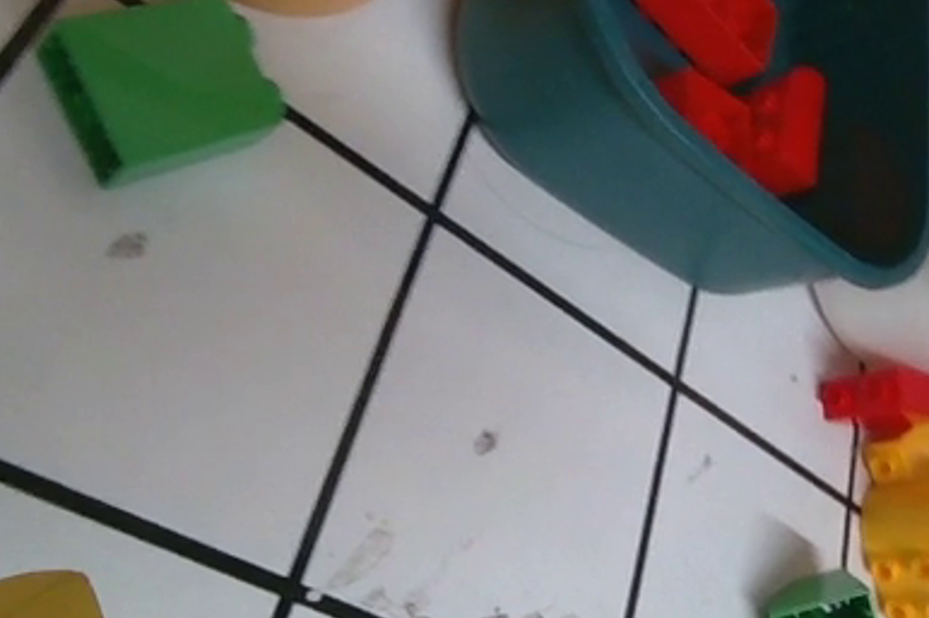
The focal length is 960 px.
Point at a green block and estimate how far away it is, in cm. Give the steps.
Pixel: (162, 90)
Edge pixels: (64, 111), (254, 50)
Size in pixels = √((254 - 64)² + (111 - 50)²) = 200 px
True size ≈ 4.1 cm
Distance = focal length × true size / size in pixels = 960 × 4.1 / 200 = 19.7 cm
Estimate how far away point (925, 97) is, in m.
0.33
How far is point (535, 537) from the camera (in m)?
0.25
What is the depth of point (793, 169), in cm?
31.7
